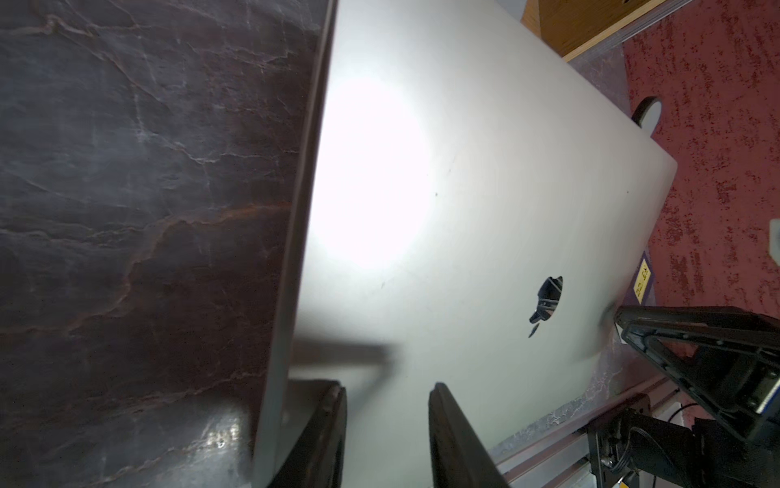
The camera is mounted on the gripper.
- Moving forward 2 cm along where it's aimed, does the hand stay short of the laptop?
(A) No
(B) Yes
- B
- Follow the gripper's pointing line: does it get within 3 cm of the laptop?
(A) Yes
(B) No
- B
